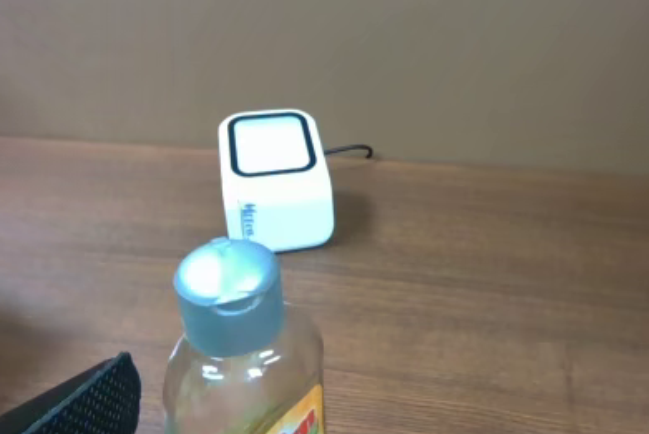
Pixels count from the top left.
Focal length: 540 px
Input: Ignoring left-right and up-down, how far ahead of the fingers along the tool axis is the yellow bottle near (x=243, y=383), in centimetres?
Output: About 5.1 centimetres.
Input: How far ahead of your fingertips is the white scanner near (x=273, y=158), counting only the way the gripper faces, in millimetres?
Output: About 364 millimetres.
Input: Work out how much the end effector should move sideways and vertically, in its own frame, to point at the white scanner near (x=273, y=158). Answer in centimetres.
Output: Left: 11.1 centimetres, down: 10.0 centimetres.
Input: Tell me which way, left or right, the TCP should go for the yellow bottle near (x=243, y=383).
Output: Left.
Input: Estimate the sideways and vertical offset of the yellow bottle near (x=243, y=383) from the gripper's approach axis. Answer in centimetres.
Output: Left: 4.7 centimetres, down: 5.0 centimetres.
